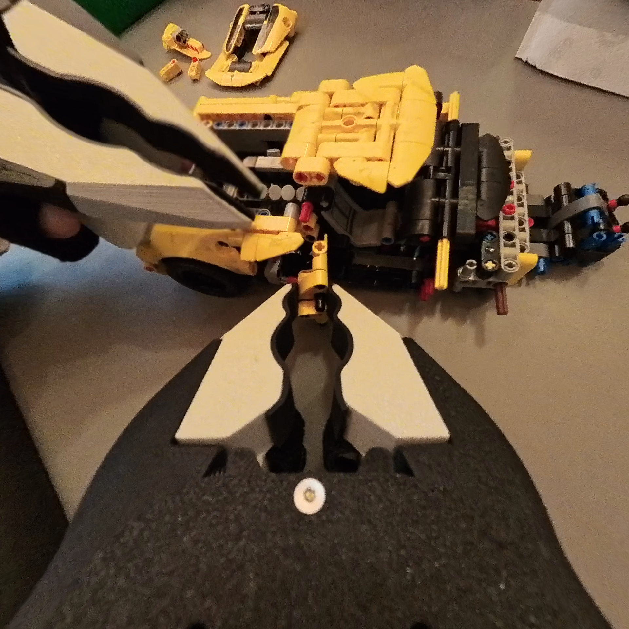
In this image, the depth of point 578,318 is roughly 0.14 m.
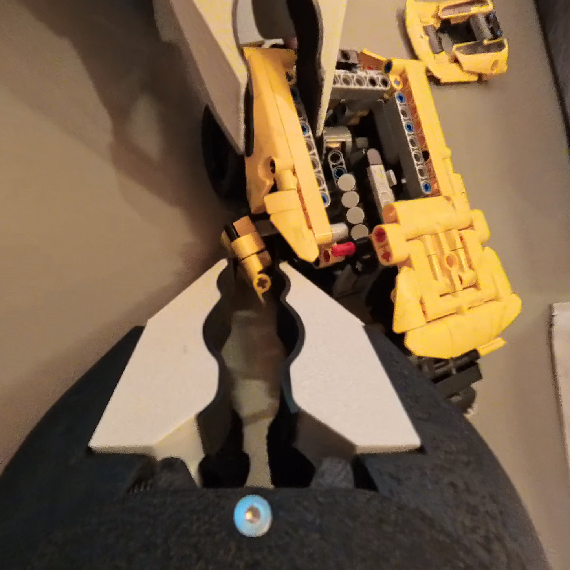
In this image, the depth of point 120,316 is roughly 0.14 m.
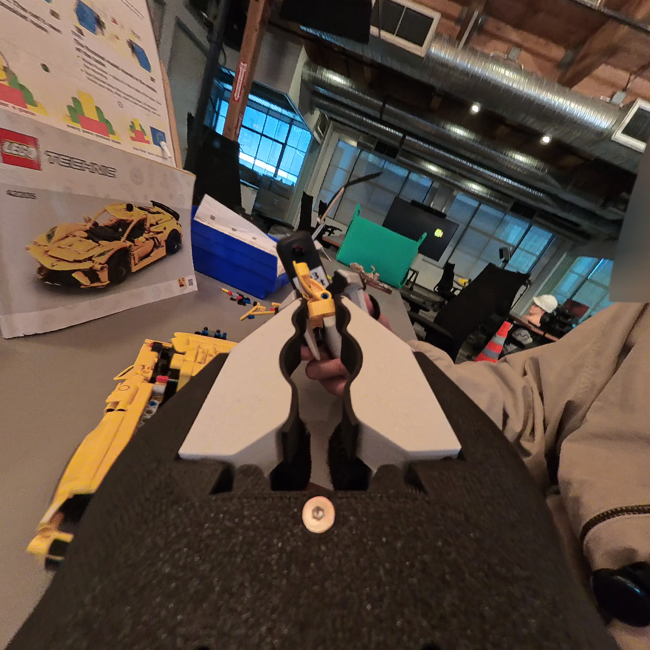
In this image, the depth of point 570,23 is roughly 2.61 m.
